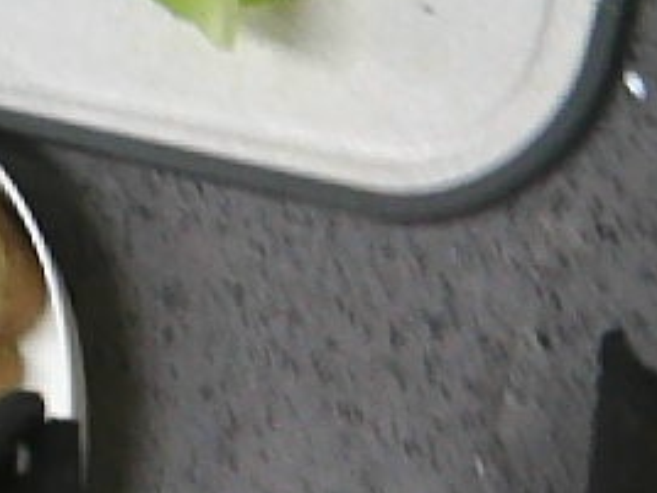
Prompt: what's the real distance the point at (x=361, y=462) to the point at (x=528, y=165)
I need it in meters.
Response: 0.069 meters.

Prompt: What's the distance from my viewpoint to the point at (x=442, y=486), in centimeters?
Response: 24.4 centimeters.

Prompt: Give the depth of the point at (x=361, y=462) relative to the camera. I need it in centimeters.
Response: 25.1 centimeters.

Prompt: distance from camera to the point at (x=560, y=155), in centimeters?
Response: 25.0 centimeters.

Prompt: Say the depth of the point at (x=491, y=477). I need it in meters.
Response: 0.241 meters.

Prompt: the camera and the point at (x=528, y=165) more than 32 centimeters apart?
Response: Nope.

